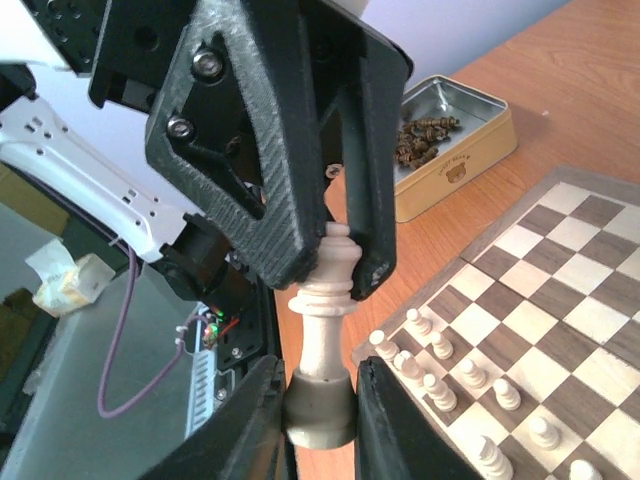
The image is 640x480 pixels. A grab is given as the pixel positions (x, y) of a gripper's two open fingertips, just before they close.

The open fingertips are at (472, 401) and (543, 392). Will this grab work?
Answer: Yes

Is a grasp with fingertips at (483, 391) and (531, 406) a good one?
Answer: Yes

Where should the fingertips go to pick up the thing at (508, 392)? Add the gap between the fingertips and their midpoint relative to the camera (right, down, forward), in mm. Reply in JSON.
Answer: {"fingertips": [[484, 408], [532, 389]], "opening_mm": 35, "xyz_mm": [132, 112, 271]}

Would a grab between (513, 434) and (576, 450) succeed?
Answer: Yes

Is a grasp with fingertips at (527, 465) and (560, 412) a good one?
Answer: No

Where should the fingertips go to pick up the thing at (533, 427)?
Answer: [[509, 436], [582, 441]]

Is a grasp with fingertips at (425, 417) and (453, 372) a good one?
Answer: Yes

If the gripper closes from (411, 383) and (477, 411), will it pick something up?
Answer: No

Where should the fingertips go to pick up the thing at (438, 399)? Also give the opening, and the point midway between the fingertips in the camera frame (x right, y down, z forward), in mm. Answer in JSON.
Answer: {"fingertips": [[426, 415], [455, 376]], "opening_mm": 37, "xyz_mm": [93, 120, 297]}

